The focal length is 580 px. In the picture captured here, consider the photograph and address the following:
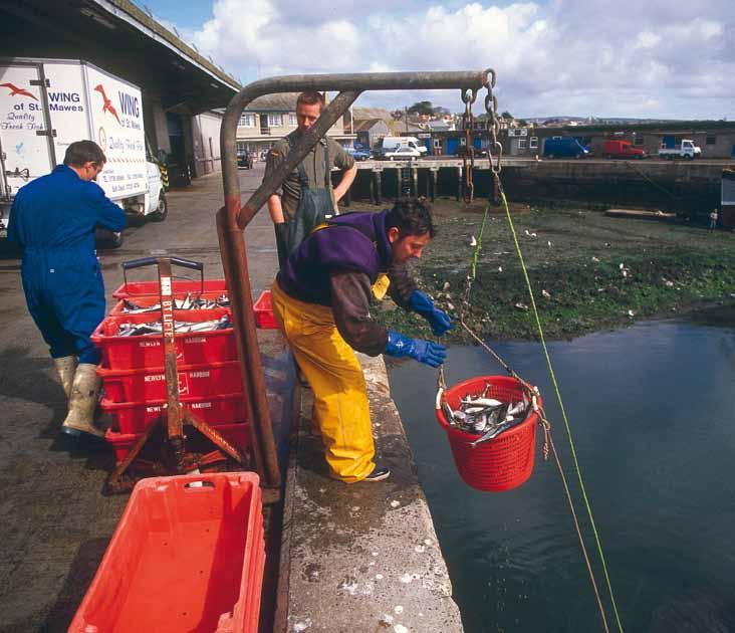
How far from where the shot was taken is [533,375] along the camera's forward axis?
311 inches

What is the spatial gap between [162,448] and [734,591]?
4.21 m

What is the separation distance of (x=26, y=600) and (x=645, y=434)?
6011mm

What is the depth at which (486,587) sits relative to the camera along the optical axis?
437cm

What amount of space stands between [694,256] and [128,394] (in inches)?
558

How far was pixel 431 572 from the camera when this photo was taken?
2.90 meters

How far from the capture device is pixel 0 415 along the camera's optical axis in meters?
4.80

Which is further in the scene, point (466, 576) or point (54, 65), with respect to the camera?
point (54, 65)

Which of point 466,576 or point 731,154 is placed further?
point 731,154

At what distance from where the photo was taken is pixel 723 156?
139ft

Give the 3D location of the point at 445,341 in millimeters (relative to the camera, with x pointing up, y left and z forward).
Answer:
(-373, -1179, 8758)

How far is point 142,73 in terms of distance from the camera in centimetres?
2253

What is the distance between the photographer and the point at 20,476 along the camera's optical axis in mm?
3932

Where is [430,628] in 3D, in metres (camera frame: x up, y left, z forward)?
(-1.40, -0.28, 2.59)

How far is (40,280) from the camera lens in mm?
4090

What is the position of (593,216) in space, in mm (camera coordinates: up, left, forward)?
(4191, -9498, 24250)

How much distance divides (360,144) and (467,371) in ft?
244

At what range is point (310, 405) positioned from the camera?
14.7 feet

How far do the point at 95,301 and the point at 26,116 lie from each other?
7929 mm

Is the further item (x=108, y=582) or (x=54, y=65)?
(x=54, y=65)

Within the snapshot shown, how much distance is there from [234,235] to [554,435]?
469 centimetres

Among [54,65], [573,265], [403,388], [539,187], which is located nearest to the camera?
[403,388]

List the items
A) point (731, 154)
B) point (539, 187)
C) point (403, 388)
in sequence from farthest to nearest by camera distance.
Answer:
1. point (731, 154)
2. point (539, 187)
3. point (403, 388)
